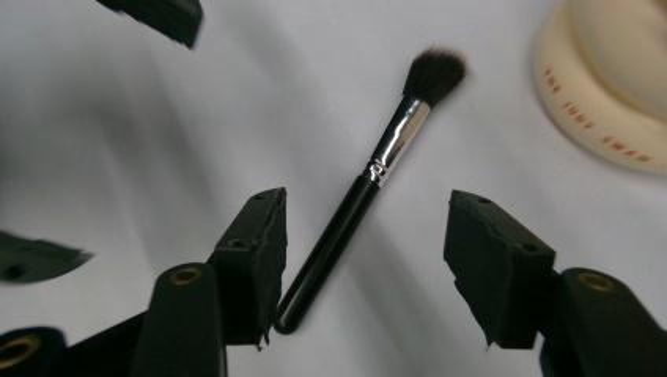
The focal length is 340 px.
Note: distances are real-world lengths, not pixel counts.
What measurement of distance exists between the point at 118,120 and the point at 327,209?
13.0 cm

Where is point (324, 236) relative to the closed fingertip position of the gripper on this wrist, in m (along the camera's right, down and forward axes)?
(-0.012, 0.012, 0.038)

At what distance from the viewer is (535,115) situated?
163mm

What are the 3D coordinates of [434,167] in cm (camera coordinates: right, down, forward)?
(4.8, -1.1, 16.1)

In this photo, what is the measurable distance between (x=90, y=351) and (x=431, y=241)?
0.414 ft

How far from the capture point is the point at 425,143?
0.542 ft

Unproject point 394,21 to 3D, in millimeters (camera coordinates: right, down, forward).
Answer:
(34, -93, 188)

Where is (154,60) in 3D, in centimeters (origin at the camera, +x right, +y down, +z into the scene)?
(-10.4, -7.6, 19.9)

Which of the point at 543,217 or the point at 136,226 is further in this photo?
the point at 136,226

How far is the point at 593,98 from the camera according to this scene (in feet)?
0.431

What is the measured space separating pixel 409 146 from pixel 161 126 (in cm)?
13.3

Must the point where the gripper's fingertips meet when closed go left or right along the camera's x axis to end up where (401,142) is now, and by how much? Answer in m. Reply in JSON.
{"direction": "right", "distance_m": 0.024}

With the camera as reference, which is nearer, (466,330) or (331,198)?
(466,330)

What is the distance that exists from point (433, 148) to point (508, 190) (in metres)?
0.039

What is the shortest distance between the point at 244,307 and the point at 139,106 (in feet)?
0.539

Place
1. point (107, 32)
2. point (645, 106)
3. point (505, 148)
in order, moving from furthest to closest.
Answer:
1. point (107, 32)
2. point (505, 148)
3. point (645, 106)

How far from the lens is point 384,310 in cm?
14.5

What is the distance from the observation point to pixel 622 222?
0.474 feet

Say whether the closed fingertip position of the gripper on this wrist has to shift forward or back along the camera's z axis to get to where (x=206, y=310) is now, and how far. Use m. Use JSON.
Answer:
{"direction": "back", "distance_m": 0.053}

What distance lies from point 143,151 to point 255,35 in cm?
9.0

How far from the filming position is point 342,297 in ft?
0.488

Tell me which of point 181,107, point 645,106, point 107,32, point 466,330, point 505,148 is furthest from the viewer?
point 107,32

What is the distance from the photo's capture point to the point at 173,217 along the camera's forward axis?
6.64 inches

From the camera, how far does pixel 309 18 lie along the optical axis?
195 mm

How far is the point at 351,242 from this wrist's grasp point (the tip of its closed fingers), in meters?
0.046

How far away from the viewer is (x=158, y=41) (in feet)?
0.665

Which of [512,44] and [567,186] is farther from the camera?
[512,44]
